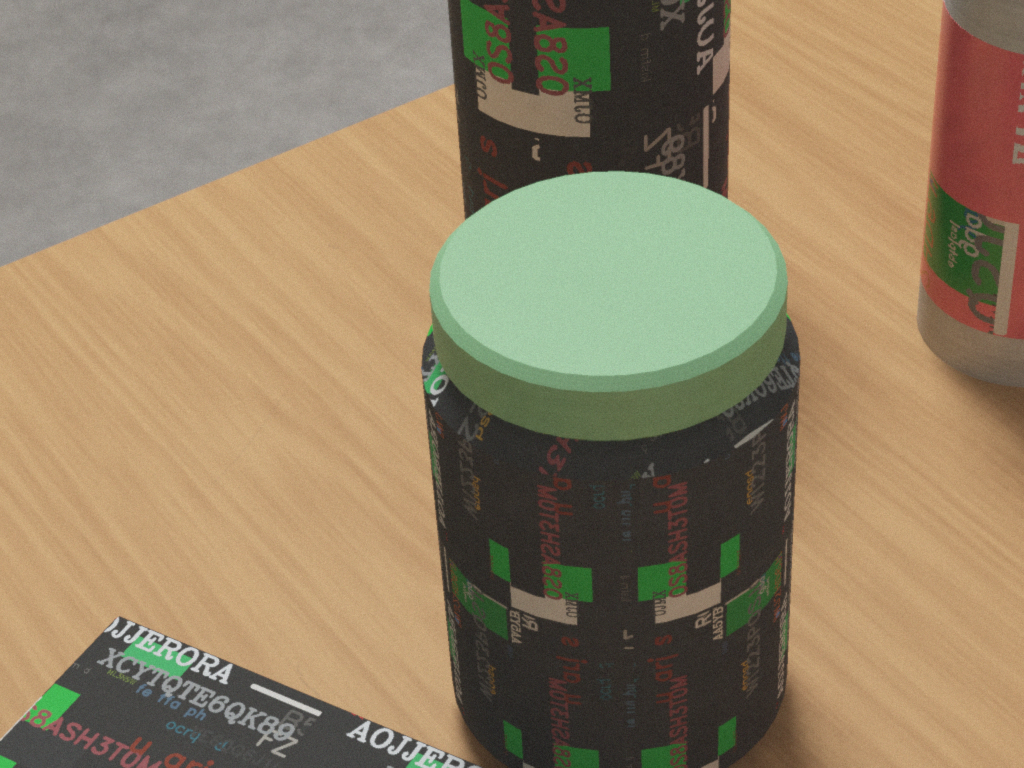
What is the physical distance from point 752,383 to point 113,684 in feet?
0.530

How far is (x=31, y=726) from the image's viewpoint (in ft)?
1.535

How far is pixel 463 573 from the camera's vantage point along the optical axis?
432mm

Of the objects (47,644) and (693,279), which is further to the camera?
(47,644)

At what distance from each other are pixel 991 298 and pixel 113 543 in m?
0.215

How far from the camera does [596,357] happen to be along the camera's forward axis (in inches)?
15.34

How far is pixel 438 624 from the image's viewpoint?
19.60 inches

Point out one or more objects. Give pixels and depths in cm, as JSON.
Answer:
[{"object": "jar", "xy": [614, 472], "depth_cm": 39.5}]

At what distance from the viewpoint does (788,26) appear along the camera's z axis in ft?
2.241

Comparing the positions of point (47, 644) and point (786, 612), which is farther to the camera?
point (47, 644)

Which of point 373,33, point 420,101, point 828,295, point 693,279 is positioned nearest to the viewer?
point 693,279

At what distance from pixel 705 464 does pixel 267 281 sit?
228mm

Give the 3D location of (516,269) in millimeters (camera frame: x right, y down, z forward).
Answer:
(1, -21, 410)

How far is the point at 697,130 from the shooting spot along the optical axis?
1.801 ft

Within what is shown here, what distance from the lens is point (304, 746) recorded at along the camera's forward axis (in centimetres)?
46.0

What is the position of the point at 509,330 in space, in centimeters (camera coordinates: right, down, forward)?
(0.0, -0.9, 39.6)

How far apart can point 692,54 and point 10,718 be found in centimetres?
21.9

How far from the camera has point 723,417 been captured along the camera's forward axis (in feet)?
1.312
